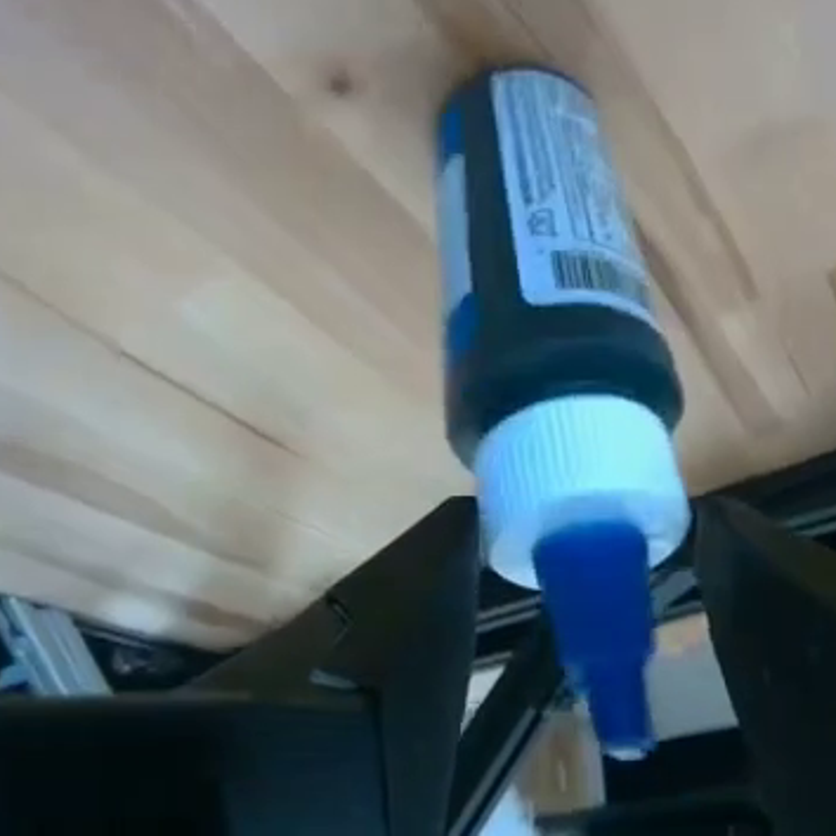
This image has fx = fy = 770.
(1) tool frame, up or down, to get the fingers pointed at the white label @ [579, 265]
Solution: Up.
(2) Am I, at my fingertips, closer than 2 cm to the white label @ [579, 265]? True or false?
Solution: False.
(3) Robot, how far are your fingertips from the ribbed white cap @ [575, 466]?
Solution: Around 0.7 in.
